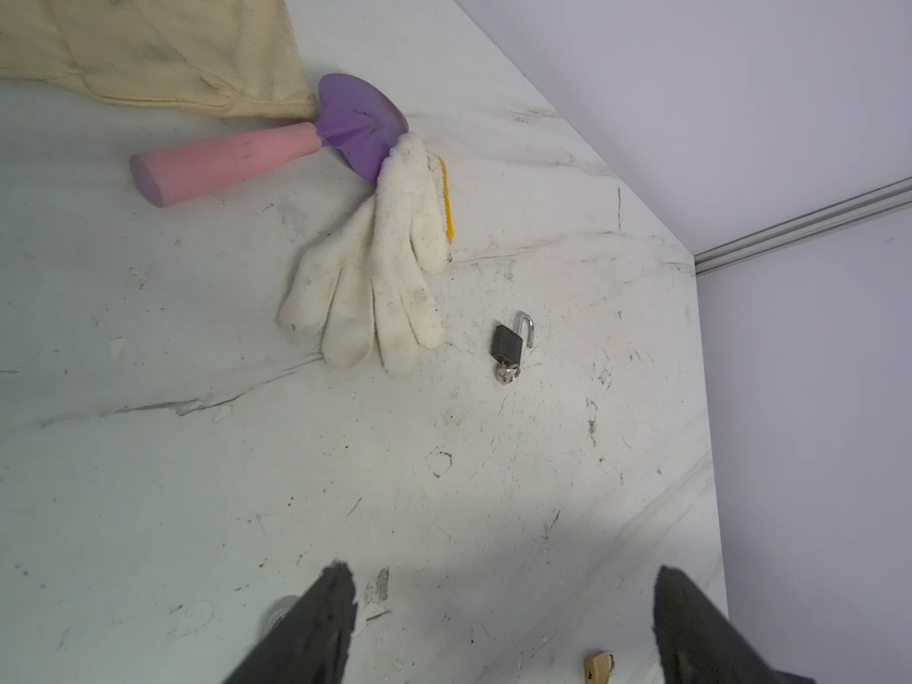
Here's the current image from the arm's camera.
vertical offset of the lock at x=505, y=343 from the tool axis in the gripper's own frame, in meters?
down by 0.096 m
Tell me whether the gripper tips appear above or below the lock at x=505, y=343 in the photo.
below
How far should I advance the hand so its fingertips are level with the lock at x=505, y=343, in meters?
0.302 m
